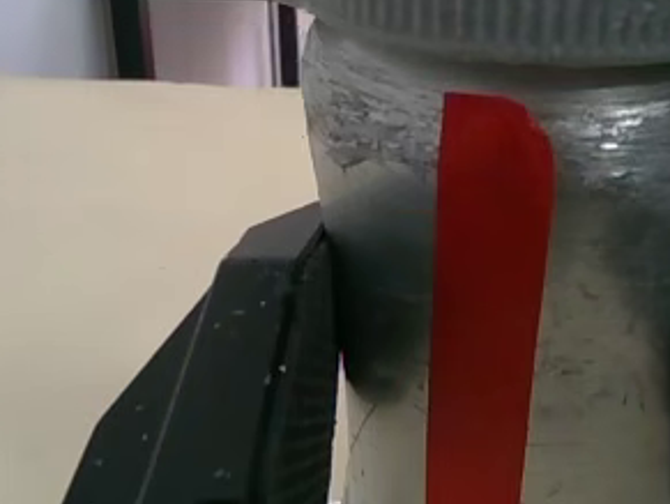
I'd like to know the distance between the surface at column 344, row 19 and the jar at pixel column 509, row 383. Approx. 1.3 inches.
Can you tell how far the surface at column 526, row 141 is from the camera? Approx. 2.7 inches.
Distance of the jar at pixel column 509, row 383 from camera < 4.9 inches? Yes.
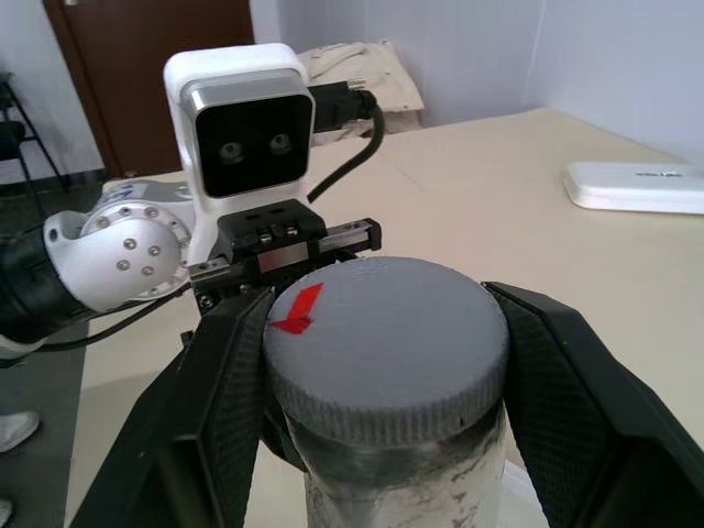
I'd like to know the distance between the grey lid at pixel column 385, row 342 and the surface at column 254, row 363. Approx. 1.0 inches.
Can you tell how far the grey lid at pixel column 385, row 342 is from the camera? Approx. 3.1 inches.
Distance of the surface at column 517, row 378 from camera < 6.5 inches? Yes.
